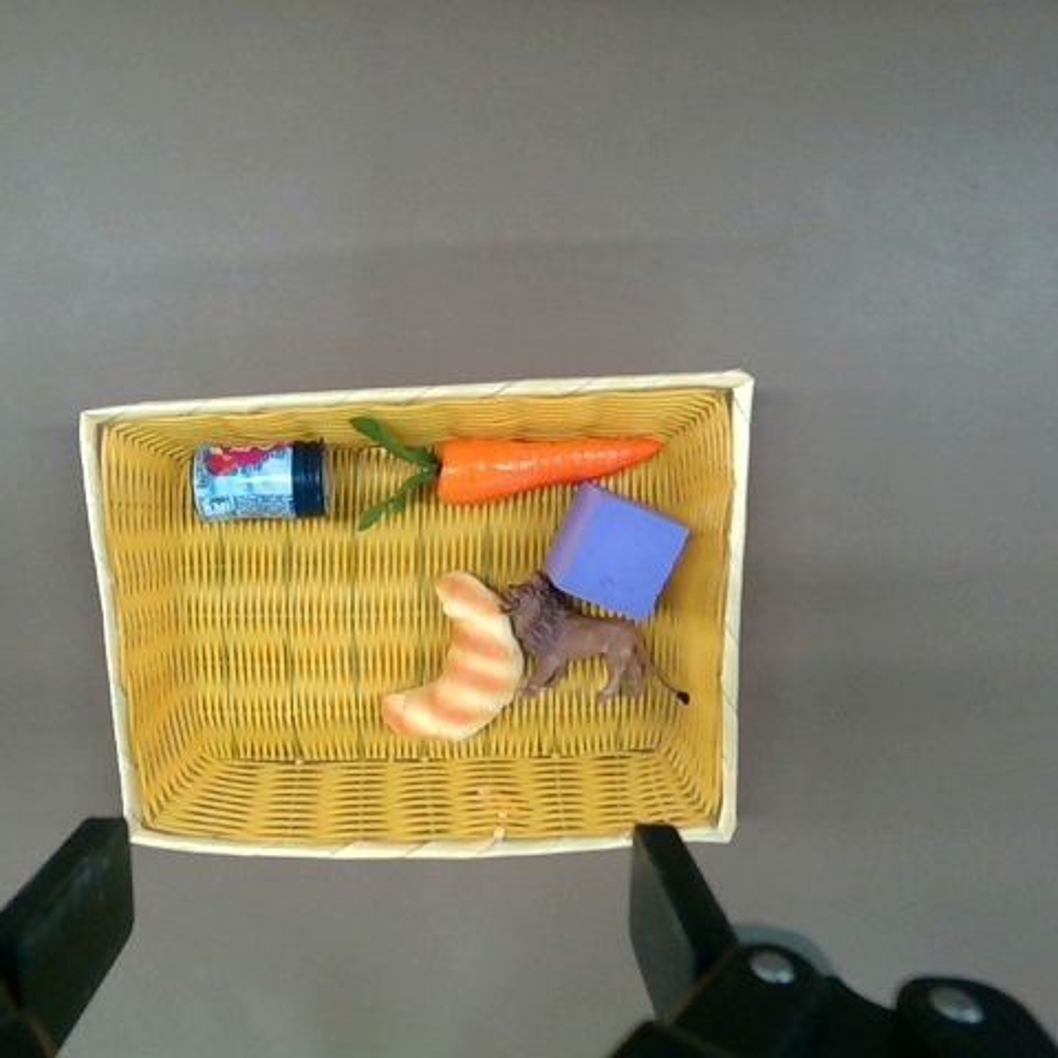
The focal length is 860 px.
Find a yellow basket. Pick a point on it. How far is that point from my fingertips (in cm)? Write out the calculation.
Where the fingertips would meet: at (390, 842), depth ≈ 16.4 cm
Yellow basket: at (179, 726), depth ≈ 58.4 cm
Forward = object depth - fingertip depth = 58.4 - 16.4 = 42.0 cm
Right of the fingertips ≈ -17.2 cm
Down from the fingertips ≈ 7.3 cm
Distance = sqrt(forward^2 + right^2 + down^2) = sqrt(42.0^2 + (-17.2)^2 + 7.3^2) = 46.0 cm
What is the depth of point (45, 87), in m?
0.531
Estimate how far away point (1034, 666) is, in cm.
57.6
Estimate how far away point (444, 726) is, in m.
0.559
